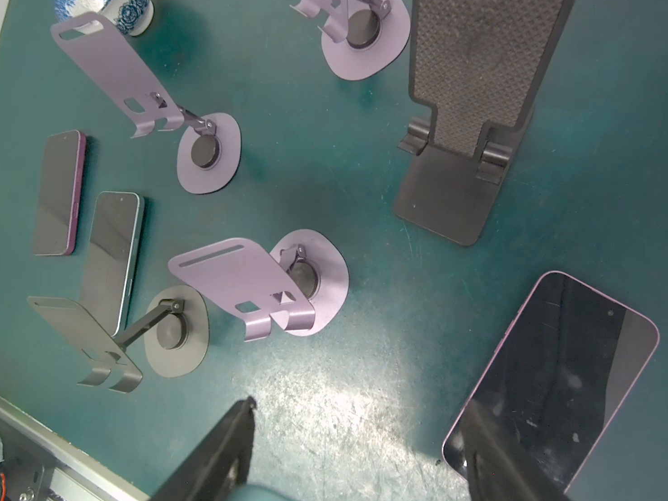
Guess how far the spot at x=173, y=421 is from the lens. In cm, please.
roughly 31.0 cm
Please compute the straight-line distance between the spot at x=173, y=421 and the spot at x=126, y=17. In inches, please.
roughly 16.0 in
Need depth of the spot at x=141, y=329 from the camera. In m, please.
roughly 0.283 m
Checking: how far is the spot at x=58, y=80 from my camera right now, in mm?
roughly 461 mm
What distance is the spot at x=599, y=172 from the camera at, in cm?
roughly 19.3 cm
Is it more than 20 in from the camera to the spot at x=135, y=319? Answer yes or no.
no
